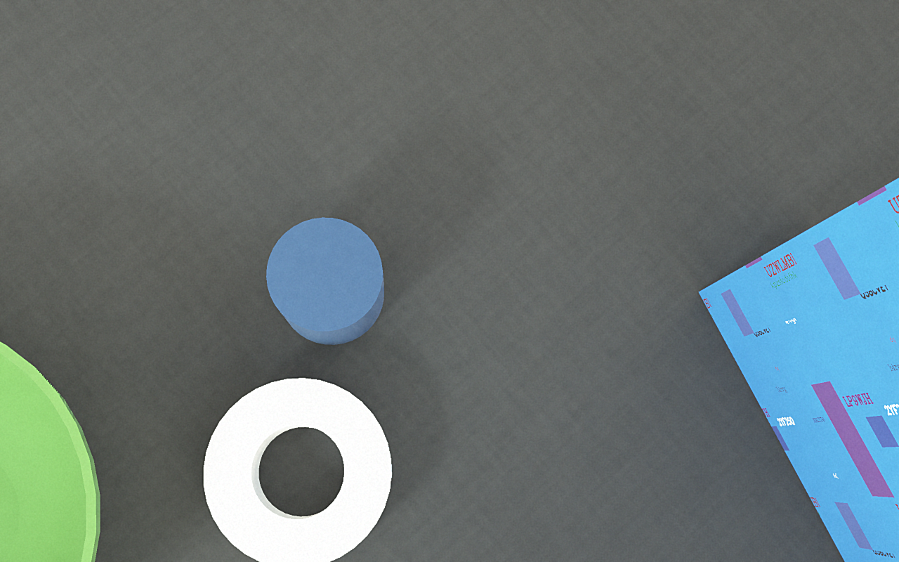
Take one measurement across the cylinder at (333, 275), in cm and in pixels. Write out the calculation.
Physical size ≈ 3.8 cm
Edges: (283, 314), (374, 244)
Apparent size = √((374 − 283)² + (314 − 244)²) = 115 px
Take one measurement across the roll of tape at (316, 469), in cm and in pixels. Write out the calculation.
Physical size ≈ 6.4 cm
Edges: (204, 469), (391, 469)
Apparent size = 391 − 204 = 187 px
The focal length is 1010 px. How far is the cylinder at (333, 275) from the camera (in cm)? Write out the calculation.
Distance from the camera = focal length × physical size ÷ apparent size = 1010 × 3.8 ÷ 115 = 33.4 cm
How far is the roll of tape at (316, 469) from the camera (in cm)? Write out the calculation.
Distance from the camera = focal length × physical size ÷ apparent size = 1010 × 6.4 ÷ 187 = 34.6 cm
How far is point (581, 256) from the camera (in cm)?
38.5
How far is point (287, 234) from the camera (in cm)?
34.1
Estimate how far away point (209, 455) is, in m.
0.346
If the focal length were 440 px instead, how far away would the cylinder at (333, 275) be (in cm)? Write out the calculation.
Distance from the camera = focal length × physical size ÷ apparent size = 440 × 3.8 ÷ 115 = 14.5 cm
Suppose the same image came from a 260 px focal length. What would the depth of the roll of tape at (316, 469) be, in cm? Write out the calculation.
Distance from the camera = focal length × physical size ÷ apparent size = 260 × 6.4 ÷ 187 = 8.9 cm
